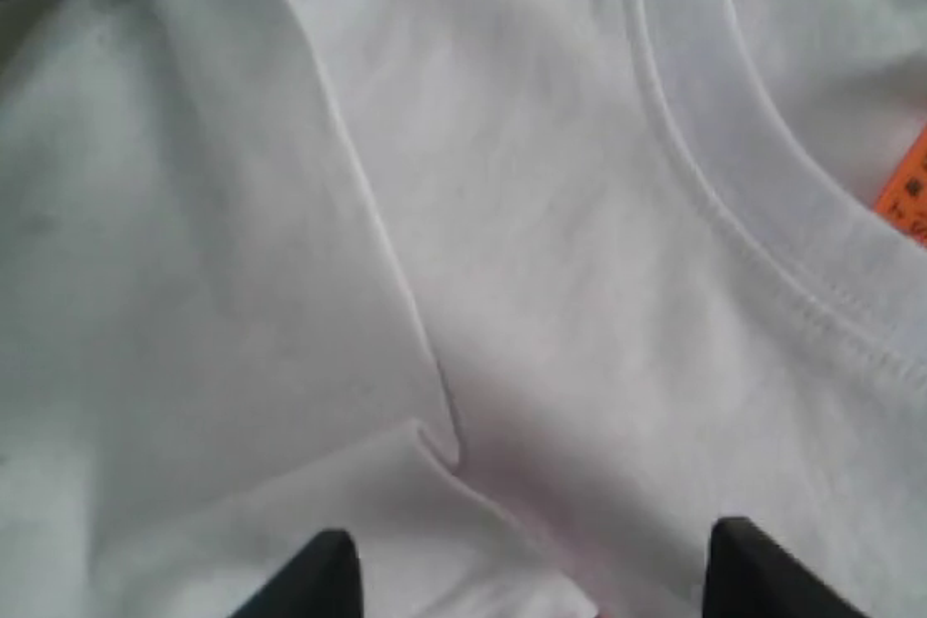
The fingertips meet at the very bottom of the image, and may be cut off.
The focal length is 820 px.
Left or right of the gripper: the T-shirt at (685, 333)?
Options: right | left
right
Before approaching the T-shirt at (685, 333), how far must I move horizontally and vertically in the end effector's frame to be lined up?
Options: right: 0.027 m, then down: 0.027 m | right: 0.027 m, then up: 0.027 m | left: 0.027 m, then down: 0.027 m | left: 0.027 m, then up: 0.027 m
right: 0.027 m, then up: 0.027 m
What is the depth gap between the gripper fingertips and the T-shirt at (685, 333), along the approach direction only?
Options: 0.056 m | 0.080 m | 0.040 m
0.040 m
